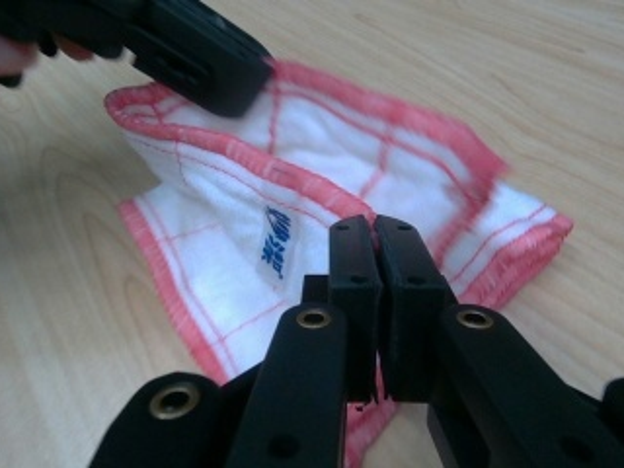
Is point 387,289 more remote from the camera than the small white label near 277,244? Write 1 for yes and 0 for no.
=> 0
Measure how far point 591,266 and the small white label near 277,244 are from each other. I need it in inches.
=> 4.9 in
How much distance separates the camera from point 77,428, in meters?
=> 0.147 m
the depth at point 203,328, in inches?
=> 6.3 in
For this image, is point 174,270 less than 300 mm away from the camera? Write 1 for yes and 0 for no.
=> 1
